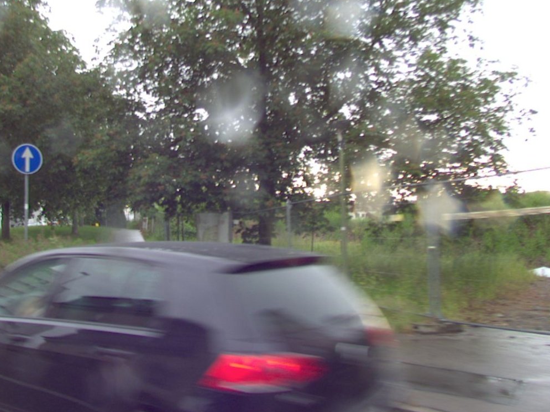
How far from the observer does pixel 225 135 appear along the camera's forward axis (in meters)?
13.5

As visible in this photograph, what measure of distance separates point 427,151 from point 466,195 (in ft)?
8.40

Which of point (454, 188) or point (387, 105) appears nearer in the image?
point (454, 188)

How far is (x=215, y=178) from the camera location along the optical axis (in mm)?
13429

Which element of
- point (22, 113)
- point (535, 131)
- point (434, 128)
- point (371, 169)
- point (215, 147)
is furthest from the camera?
point (535, 131)

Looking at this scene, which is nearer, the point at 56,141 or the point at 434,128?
the point at 434,128

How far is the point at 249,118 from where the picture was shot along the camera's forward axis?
1561 cm

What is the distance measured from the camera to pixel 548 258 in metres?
22.2

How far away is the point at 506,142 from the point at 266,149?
5.93 metres

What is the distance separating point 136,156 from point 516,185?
34.2 ft

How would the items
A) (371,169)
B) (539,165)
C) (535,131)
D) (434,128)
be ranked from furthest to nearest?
(535,131) → (434,128) → (371,169) → (539,165)

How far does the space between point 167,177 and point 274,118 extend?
3789 millimetres

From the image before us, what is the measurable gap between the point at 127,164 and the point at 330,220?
5.97m

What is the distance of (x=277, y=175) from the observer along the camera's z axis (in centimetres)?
1461

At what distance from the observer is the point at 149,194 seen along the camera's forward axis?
13.7 meters

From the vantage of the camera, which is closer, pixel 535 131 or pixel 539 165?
pixel 539 165

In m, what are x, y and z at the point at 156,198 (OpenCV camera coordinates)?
(-2.85, -0.19, 12.98)

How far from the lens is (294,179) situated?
1495 centimetres

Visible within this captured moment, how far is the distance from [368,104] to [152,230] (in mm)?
26343

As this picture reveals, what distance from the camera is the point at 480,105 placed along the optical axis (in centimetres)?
1490

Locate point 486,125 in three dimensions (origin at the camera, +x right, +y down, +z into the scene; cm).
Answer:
(484, -181, 1418)

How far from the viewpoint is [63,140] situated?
17.6 m

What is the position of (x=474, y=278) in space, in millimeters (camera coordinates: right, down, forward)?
(4618, 1680, 14142)
